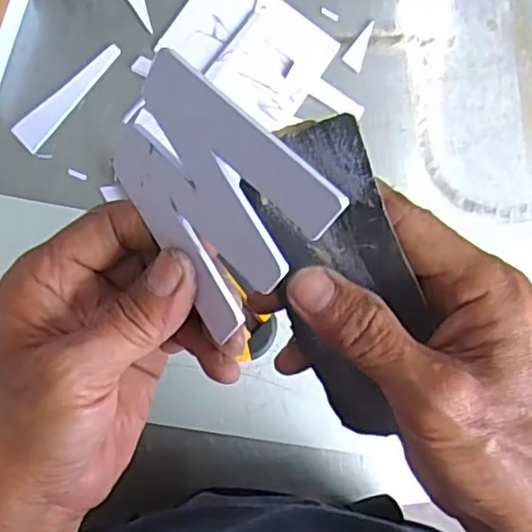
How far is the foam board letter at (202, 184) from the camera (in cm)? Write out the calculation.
Edge pixels: (153, 59), (335, 220)
Real size ≈ 8.1 cm
Size in the image = √((335 − 153)² + (220 − 59)²) = 243 px
Focal length ≈ 650 px
Distance from the camera = focal length × real size ÷ size in the image = 650 × 8.1 ÷ 243 = 21.7 cm
